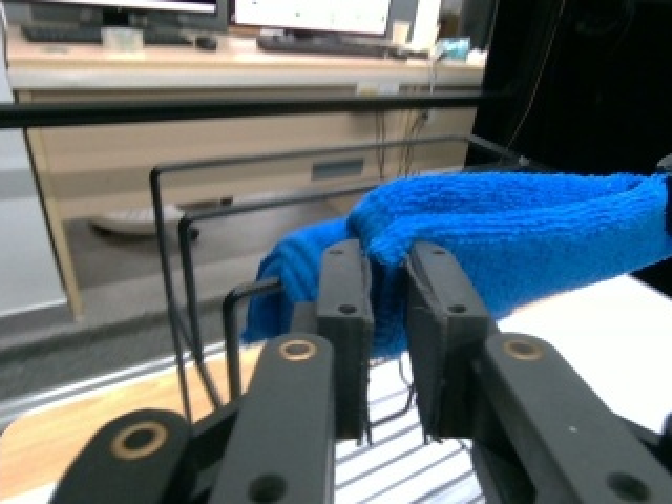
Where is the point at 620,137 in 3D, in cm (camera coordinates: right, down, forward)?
(84.8, -34.2, 134.9)

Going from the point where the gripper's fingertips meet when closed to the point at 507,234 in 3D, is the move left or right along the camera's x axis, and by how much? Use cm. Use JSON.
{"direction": "right", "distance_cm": 3.2}

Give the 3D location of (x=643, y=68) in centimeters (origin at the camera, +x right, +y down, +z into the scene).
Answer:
(85.7, -51.2, 125.9)

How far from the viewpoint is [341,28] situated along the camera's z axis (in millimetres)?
1690

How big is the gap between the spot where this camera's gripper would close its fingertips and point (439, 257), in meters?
0.025

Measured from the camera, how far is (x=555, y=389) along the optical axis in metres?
0.058

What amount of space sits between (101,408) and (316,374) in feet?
1.433

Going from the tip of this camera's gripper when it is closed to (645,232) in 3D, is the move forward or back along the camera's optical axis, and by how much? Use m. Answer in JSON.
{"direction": "forward", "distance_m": 0.041}

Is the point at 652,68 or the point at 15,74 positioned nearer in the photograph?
the point at 15,74

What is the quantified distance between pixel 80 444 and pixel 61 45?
1.126 meters

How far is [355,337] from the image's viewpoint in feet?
0.243

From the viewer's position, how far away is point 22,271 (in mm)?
1206

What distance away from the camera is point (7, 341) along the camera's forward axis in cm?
124.4

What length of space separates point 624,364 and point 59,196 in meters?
1.288

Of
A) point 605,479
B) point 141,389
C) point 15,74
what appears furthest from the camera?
point 15,74

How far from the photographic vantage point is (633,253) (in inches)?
6.08

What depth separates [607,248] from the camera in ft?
0.481

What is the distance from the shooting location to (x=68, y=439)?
15.32 inches

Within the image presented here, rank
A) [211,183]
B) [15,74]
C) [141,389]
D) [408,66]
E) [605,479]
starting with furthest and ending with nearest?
[408,66], [211,183], [15,74], [141,389], [605,479]

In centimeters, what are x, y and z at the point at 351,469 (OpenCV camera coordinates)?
(1.3, 17.9, 37.5)

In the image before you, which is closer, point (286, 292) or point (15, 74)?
point (286, 292)

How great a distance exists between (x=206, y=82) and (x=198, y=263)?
0.701m

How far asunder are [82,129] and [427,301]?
129.8cm

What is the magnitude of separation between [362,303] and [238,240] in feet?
5.947

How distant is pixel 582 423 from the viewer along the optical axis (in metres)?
0.052

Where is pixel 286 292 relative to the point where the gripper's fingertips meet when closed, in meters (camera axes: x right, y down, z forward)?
(-0.023, 0.003, 0.005)
